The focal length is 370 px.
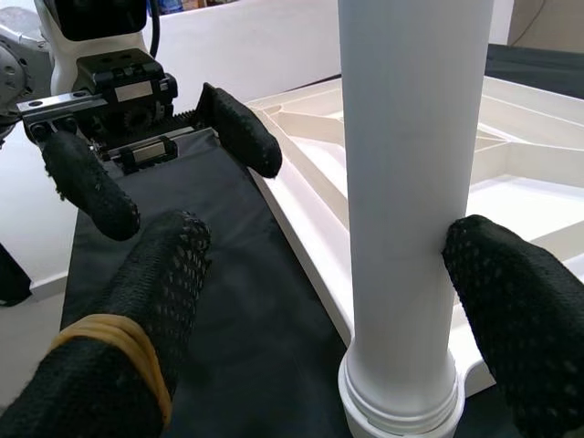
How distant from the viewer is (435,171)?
9.6 centimetres

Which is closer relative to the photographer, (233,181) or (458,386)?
(458,386)

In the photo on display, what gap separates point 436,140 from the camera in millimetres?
93

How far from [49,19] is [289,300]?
22.2 centimetres

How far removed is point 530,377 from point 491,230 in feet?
0.105

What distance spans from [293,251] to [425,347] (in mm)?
196

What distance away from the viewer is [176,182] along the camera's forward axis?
1.476 ft

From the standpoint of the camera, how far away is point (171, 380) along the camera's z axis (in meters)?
0.066

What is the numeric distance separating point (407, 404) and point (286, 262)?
17.7cm

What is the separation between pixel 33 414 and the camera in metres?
0.054

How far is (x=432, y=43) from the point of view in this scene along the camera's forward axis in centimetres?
8.2

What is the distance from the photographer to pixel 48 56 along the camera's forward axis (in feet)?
0.870

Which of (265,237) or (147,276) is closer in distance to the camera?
(147,276)

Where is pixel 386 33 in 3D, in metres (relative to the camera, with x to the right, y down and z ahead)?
(0.020, -0.040, 0.082)

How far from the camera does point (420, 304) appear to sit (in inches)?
4.44

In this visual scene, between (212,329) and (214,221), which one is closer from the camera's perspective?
(212,329)

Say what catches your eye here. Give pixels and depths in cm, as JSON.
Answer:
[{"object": "leg", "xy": [411, 182], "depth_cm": 9.6}]

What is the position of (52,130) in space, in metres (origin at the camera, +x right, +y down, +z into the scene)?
(-0.120, -0.041, 0.183)
